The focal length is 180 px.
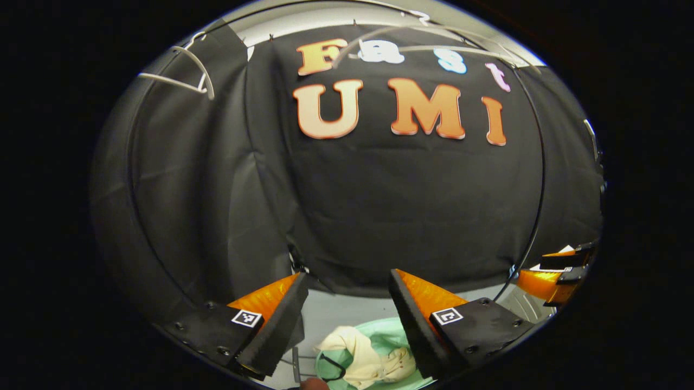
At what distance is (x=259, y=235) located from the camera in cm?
75.6

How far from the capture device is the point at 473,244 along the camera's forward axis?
675 millimetres

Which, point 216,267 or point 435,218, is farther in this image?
point 435,218

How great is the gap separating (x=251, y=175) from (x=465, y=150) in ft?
3.299

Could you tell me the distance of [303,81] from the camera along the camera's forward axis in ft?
1.950

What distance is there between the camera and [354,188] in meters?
0.793

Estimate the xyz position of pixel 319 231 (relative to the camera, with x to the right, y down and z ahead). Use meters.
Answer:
(-0.150, 0.200, 0.909)

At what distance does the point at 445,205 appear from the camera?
721 mm

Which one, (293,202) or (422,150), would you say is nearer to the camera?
(422,150)

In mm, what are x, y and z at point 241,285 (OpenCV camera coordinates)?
(-484, 456, 593)

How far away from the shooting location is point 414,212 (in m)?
0.794

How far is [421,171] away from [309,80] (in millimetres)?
690

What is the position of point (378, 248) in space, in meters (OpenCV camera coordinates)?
(0.178, 0.318, 0.921)

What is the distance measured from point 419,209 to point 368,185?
0.934ft

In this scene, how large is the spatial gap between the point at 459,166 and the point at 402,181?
0.287 m

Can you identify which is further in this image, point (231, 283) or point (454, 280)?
point (454, 280)

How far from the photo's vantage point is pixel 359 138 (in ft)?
2.281

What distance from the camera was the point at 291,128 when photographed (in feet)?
2.323

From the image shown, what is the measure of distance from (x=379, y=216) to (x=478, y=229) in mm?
522

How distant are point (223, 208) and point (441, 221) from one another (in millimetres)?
992

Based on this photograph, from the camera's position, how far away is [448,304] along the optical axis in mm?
77
